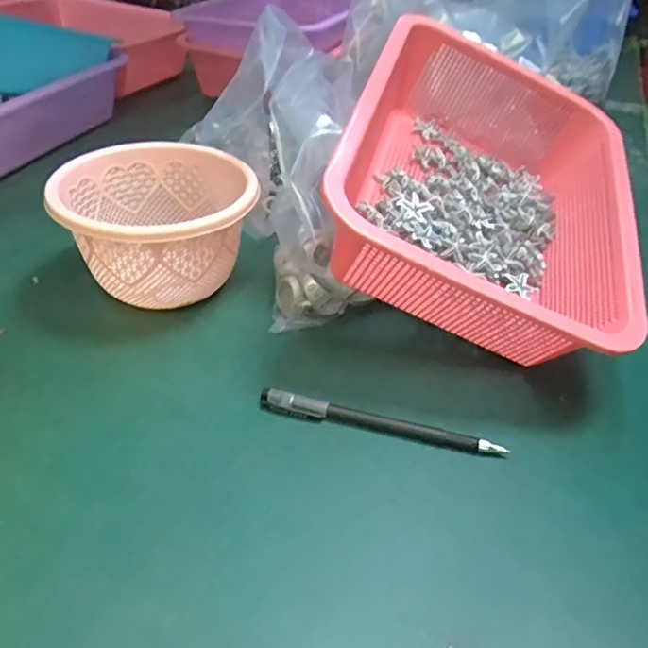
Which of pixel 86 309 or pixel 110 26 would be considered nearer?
pixel 86 309

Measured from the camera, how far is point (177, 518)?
30.3 cm

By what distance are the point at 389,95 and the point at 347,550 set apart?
0.386 m

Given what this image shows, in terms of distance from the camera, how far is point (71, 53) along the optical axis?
675 mm

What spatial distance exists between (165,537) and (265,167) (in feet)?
0.891

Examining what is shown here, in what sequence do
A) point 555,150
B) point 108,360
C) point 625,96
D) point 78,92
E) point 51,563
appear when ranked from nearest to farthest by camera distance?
point 51,563 → point 108,360 → point 555,150 → point 78,92 → point 625,96

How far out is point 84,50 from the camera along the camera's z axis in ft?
2.211

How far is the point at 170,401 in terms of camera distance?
1.192ft

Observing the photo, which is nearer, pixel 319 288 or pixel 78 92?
pixel 319 288

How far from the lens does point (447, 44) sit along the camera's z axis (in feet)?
1.599

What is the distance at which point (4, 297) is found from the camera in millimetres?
433

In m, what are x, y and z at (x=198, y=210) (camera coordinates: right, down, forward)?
(-0.110, -0.100, 0.495)

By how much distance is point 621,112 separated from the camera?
0.907 metres

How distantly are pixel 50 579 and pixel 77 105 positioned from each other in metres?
0.542

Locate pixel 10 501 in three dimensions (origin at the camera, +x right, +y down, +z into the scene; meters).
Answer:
(-0.168, 0.095, 0.304)

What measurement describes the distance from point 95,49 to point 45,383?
0.482m

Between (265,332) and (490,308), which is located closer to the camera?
(490,308)

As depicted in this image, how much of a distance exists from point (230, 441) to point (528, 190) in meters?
0.351

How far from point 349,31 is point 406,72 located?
80mm

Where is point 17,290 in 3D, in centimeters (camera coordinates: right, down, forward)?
(-23.9, -2.6, 44.2)

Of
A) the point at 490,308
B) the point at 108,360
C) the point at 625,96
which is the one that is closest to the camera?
the point at 490,308

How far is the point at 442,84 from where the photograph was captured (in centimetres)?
50.9

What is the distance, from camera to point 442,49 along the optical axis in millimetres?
491
